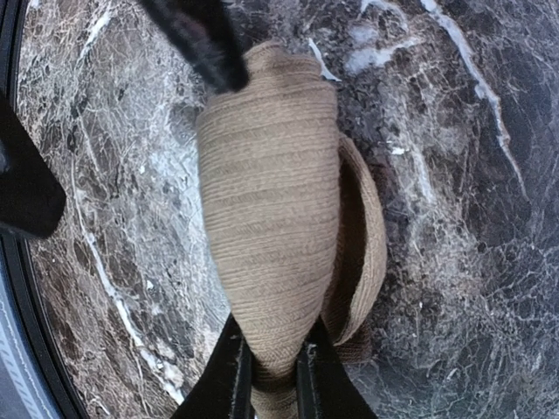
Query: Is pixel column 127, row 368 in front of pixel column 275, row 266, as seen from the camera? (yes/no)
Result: No.
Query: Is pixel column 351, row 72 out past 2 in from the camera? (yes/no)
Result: Yes.
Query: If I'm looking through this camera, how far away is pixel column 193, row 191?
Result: 4.1 in.
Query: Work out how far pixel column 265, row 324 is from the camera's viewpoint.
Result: 2.4 in.
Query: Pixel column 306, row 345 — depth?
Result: 2.5 in.
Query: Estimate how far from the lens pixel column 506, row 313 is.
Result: 3.1 in.
